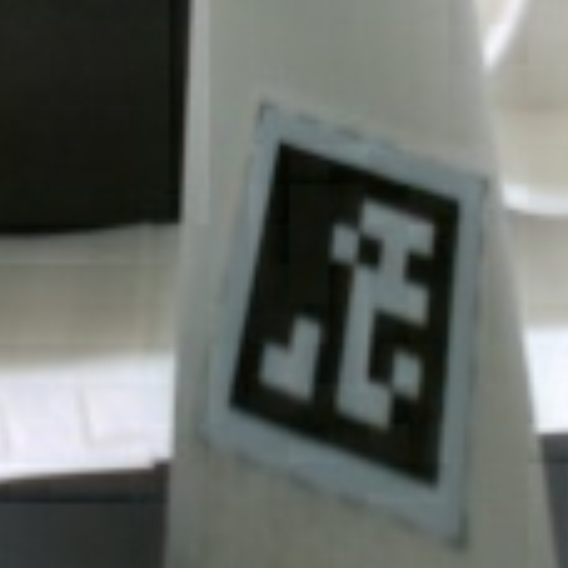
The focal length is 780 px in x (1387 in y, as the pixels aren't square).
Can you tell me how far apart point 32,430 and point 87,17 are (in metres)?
0.059

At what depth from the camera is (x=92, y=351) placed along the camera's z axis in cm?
19.2

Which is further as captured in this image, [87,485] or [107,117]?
[87,485]

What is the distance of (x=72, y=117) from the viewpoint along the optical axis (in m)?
0.200

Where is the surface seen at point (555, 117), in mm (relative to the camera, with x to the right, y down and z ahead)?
(64, -22, 185)

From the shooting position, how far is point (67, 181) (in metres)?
0.207

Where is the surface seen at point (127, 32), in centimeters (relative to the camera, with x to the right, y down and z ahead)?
(-3.8, -3.5, 19.2)

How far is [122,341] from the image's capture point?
0.193 m

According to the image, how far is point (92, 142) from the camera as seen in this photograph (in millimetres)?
203

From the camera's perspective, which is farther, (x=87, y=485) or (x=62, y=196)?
(x=87, y=485)

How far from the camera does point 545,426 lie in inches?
7.83

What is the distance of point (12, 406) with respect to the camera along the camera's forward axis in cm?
19.4

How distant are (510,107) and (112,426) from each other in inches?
4.19

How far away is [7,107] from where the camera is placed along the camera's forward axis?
199mm

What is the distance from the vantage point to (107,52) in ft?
0.635

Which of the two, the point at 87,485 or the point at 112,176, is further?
the point at 87,485

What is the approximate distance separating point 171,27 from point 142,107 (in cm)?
1.5

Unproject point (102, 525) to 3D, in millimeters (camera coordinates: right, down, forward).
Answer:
(-58, 43, 253)

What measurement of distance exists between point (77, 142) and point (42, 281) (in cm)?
2.2

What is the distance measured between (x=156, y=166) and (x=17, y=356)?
43 mm
